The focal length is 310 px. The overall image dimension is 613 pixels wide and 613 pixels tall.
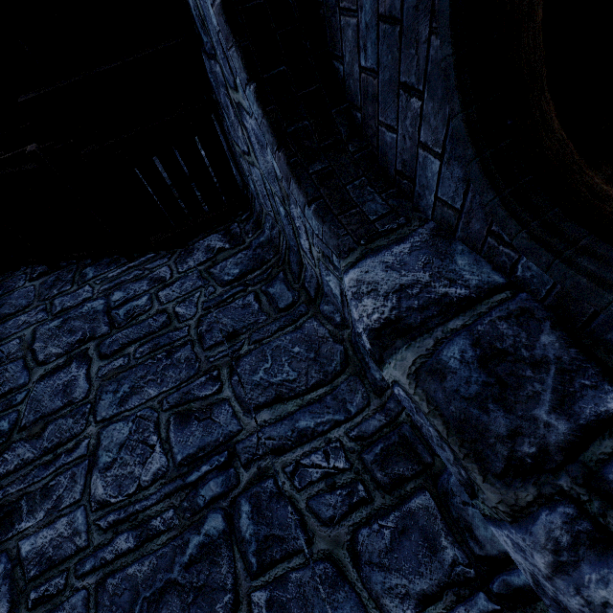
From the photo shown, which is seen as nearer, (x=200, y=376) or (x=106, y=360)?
(x=200, y=376)

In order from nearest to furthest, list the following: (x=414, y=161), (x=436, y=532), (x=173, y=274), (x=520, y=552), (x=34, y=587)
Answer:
(x=520, y=552), (x=414, y=161), (x=436, y=532), (x=34, y=587), (x=173, y=274)

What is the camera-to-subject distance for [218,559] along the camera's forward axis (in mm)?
2418

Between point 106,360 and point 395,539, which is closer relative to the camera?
point 395,539

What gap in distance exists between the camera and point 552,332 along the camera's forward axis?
1348mm

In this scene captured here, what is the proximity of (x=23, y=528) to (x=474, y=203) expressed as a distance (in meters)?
4.49

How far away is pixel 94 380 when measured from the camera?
144 inches

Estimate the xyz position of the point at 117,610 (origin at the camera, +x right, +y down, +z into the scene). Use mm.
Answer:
(-1451, 2333, 2352)

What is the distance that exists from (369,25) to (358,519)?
3.23 m

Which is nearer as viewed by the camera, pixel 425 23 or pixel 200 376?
pixel 425 23

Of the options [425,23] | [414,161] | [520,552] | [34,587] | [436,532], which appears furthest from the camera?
[34,587]

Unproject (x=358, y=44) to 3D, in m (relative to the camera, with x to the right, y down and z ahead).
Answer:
(0.29, -1.47, 1.72)

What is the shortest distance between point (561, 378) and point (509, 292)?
1.47 feet

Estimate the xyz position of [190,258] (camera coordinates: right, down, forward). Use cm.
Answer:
(-176, -73, 463)

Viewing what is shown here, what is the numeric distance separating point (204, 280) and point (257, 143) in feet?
6.89

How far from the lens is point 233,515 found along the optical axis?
257 centimetres

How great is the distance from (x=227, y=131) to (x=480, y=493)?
4.39m

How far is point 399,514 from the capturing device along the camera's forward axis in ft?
7.77

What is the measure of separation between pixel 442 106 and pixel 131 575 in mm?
3841

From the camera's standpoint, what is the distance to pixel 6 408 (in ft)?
12.0

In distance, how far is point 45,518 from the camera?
2842 millimetres

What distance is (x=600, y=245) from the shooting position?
108cm

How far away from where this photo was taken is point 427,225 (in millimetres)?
1865
